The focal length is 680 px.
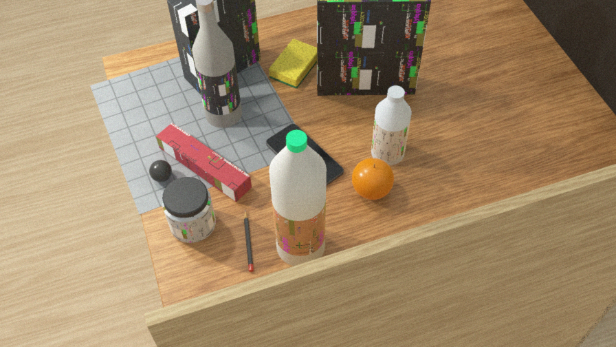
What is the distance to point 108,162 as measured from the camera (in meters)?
2.241

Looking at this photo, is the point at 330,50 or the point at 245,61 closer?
the point at 330,50

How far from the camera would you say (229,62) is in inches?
49.91

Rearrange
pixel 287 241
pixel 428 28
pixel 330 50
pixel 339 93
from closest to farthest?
pixel 287 241 < pixel 330 50 < pixel 339 93 < pixel 428 28

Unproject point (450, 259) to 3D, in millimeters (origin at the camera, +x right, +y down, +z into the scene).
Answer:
(228, 138, 1091)

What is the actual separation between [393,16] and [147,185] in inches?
22.32

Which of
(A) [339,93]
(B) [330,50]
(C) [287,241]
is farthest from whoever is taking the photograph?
(A) [339,93]

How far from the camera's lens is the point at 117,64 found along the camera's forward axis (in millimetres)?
1508

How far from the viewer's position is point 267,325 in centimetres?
104.9

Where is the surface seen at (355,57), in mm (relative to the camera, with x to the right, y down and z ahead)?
(95, -230, 1356)

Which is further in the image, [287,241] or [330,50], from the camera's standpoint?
[330,50]

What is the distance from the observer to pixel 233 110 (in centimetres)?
137.0

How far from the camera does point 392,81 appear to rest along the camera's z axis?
141.2cm

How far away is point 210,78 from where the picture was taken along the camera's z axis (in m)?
1.280

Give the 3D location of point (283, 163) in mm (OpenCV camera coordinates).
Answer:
(-36, -15, 1011)

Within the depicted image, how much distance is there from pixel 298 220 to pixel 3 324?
4.035 ft

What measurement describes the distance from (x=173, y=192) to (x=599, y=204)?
0.717 metres

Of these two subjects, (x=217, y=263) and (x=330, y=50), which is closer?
(x=217, y=263)

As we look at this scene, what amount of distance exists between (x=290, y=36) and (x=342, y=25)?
0.288 meters

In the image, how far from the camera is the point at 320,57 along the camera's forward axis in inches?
53.37

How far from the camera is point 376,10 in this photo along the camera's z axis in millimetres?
1258

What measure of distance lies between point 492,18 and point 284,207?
0.808 m

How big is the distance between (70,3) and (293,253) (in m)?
1.953
